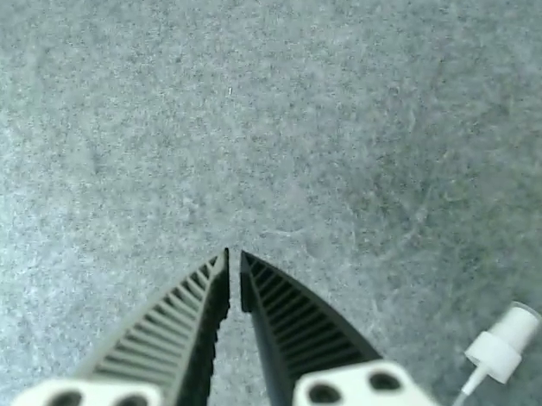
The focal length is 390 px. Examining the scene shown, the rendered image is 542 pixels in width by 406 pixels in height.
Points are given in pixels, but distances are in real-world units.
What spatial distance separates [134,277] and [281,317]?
0.181 m

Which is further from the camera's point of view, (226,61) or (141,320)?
(226,61)

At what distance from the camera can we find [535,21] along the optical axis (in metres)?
0.236

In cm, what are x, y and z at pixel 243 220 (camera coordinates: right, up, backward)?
(-1.7, -1.1, -24.8)

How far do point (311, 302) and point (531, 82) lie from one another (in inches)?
8.50

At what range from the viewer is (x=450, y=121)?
23.6 centimetres

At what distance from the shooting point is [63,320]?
0.258 metres

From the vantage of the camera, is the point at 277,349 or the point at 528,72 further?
the point at 528,72

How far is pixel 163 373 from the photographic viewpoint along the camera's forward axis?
79 mm

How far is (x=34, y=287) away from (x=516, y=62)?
339mm

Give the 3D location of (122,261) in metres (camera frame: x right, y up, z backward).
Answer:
(-0.097, -0.039, -0.257)

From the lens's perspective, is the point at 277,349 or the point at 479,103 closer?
the point at 277,349

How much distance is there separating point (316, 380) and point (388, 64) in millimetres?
220

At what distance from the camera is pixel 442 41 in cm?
24.3

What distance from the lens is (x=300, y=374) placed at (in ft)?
0.270

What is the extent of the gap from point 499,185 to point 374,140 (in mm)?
76

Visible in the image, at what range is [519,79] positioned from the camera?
0.764 feet

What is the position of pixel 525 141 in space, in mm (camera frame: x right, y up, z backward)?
(148, 36, -228)

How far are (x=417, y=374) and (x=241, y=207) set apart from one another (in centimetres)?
14.2

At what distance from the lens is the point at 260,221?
0.246 m

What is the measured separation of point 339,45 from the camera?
25.2cm
